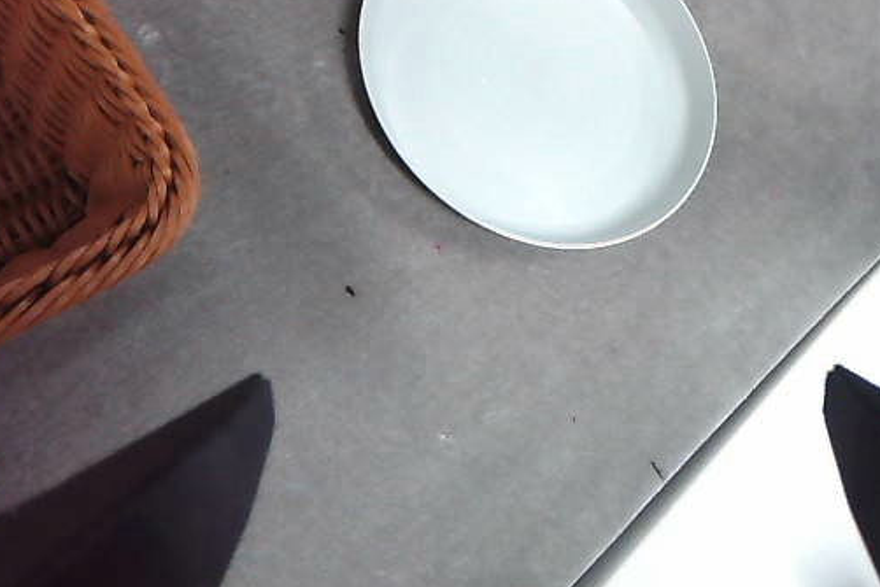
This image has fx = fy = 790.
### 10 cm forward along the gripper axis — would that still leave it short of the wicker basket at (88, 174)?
Yes

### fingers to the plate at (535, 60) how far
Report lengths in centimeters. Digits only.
30

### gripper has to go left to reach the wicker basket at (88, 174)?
Yes

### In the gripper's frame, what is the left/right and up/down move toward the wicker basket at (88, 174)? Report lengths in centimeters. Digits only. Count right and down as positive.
(-17, 2)

